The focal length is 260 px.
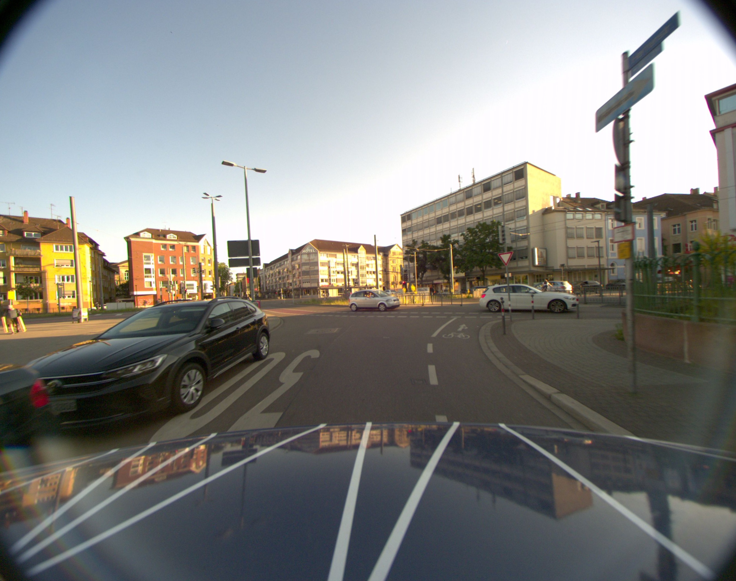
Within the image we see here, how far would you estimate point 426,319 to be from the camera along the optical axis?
1279 centimetres

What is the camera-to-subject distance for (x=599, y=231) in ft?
135

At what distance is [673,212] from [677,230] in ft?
11.5

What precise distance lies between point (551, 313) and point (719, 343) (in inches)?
392

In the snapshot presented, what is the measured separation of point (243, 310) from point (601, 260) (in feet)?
177

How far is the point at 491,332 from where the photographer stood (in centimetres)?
851

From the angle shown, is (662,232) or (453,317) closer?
(453,317)

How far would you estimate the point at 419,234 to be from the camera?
5829cm

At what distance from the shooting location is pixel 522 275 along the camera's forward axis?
4453 centimetres

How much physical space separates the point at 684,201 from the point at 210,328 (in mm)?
78453

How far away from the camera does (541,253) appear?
39.4 metres

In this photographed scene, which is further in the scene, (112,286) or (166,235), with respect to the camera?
(112,286)

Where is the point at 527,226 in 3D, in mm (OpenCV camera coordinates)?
(23956, -10209, 39281)

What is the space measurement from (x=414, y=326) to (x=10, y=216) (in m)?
93.6

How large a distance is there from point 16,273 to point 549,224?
3868 inches

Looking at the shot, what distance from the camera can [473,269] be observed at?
136 ft

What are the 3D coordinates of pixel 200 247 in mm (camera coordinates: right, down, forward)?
(-46324, -12563, 70854)

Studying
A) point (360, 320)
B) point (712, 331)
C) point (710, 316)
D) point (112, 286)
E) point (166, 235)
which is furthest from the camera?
point (112, 286)

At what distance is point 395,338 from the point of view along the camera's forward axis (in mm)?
8104

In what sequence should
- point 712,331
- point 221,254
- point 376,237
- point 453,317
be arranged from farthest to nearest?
point 221,254
point 376,237
point 453,317
point 712,331

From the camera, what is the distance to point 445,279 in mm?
46938

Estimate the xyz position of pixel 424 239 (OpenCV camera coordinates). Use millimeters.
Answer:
(12215, -11932, 57022)
